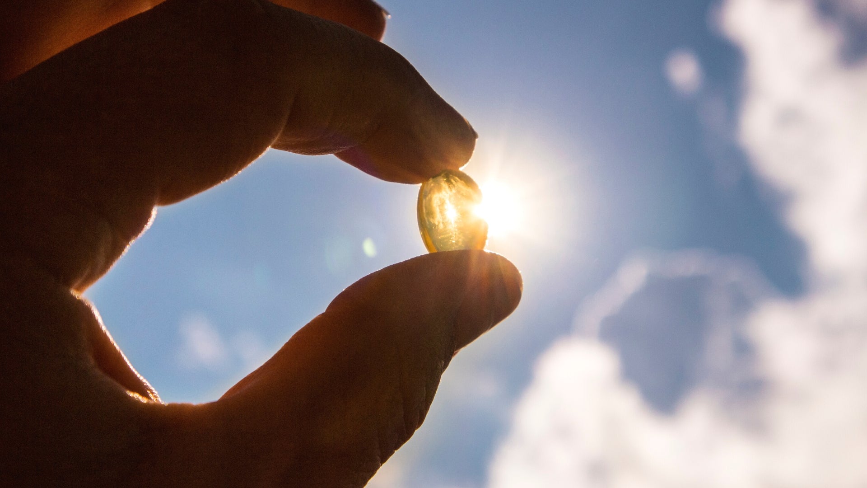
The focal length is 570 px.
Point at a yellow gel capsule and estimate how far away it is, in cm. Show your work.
Position in the image: (451, 213)
Edge pixels: (443, 171), (458, 248)
Size in the image = sqrt((458 - 443)^2 + (248 - 171)^2) = 78 px
Real size ≈ 1.3 cm
Distance = focal length * real size / size in the image = 570 * 1.3 / 78 = 9.5 cm
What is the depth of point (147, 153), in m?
0.051
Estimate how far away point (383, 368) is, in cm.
5.9
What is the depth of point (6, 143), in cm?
4.6
